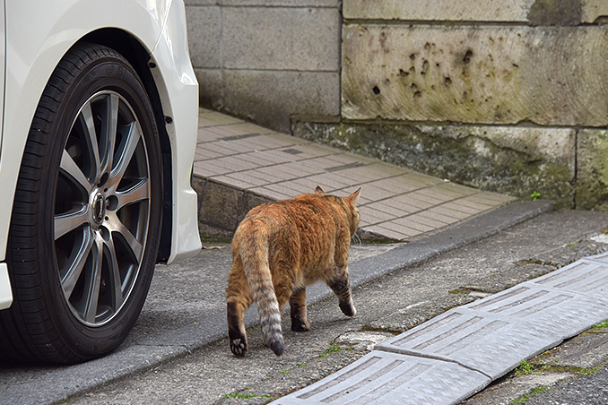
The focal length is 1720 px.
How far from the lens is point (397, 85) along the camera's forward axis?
14.3 metres

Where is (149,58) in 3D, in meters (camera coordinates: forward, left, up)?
(7.02, 0.63, 0.59)

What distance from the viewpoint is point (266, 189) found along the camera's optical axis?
11484mm

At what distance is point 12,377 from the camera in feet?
19.7

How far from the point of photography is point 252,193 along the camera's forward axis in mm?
11227

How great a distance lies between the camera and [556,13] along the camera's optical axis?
43.6 feet

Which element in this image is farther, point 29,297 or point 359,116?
point 359,116

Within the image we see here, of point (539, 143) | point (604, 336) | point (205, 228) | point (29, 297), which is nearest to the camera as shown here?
point (29, 297)

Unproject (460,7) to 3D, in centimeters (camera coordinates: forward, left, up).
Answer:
(1370, -124, 155)

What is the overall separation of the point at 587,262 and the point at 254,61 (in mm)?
5898

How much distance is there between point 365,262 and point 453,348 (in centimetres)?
320

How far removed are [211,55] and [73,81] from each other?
919 centimetres

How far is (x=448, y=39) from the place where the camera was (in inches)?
544

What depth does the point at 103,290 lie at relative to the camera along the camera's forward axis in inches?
263

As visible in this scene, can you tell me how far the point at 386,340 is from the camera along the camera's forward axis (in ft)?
23.3

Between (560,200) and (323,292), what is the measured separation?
5.32 meters

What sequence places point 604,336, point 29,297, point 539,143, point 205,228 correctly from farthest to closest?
point 539,143 → point 205,228 → point 604,336 → point 29,297

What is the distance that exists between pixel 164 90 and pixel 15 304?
1739 mm

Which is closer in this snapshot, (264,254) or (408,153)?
(264,254)

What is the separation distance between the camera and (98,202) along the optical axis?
6.32 m

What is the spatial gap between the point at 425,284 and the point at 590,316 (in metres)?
1.59

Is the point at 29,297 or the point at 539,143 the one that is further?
the point at 539,143

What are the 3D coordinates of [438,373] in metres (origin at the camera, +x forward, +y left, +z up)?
(6.23, -0.49, -0.62)
